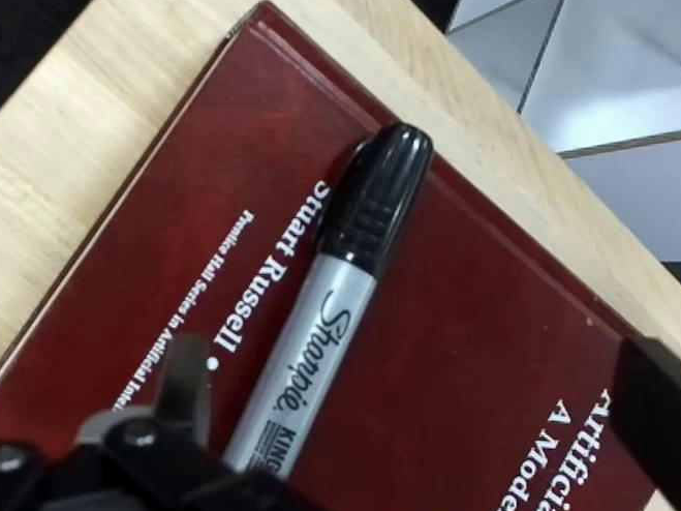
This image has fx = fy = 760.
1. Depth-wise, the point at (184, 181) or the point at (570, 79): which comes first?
The point at (184, 181)
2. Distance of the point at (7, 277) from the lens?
0.240 m
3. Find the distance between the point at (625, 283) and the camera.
0.361 m
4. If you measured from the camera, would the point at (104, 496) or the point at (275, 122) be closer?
The point at (104, 496)
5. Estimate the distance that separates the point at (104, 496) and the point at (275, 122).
0.155 m
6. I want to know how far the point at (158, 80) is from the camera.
0.264 m
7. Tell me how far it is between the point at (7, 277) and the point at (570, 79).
0.904 m
